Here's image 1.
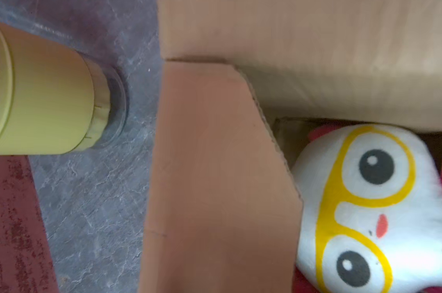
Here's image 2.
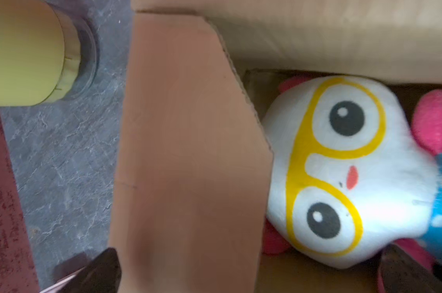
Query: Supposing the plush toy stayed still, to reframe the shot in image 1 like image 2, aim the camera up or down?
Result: down
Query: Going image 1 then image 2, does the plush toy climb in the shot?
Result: yes
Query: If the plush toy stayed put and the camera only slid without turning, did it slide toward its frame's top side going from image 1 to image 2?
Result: no
